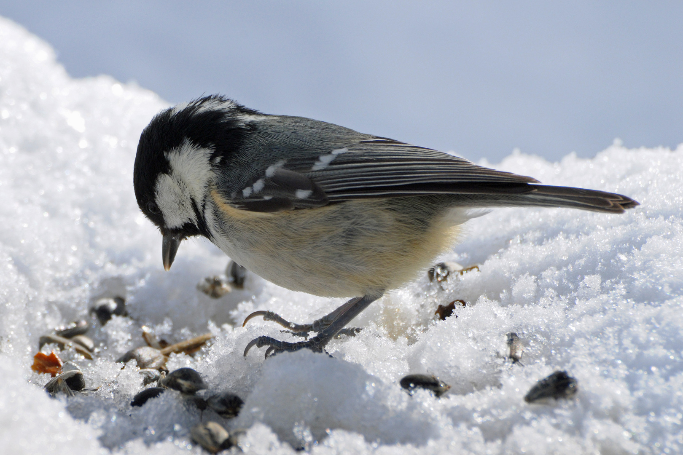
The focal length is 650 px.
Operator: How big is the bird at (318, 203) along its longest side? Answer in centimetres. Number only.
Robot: 11.5
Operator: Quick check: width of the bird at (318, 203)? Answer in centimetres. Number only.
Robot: 5.1
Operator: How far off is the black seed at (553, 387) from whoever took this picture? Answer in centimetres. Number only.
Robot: 11.1
